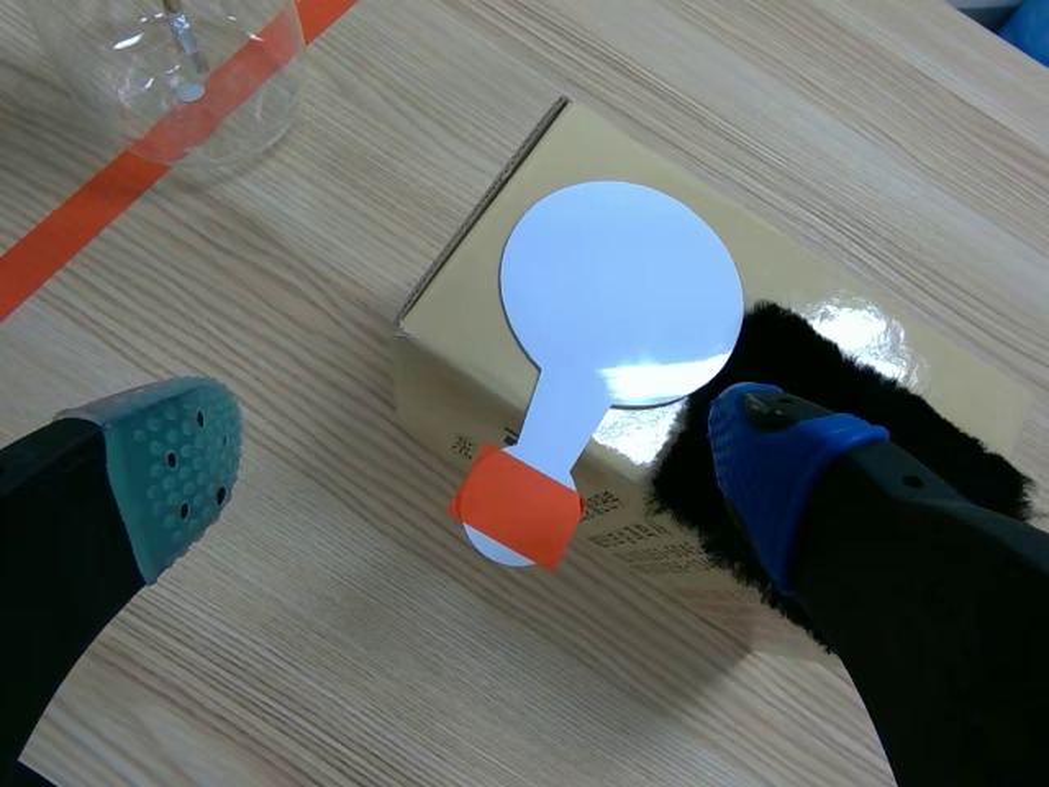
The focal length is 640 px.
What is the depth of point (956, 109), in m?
0.385
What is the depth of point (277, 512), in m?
0.245
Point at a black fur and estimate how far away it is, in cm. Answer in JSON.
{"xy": [885, 386], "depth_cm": 18.0}
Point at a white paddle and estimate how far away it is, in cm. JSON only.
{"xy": [615, 295], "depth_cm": 18.1}
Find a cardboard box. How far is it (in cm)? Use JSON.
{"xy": [771, 271], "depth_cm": 19.4}
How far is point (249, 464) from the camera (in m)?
0.248
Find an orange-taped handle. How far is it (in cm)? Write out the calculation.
Pixel: (517, 514)
Edge pixels: (466, 478), (571, 536)
Size in the image = √((571 − 466)² + (536 − 478)²) = 120 px
Physical size ≈ 3.0 cm
Distance = focal length × physical size ÷ size in the image = 640 × 3.0 ÷ 120 = 16.0 cm
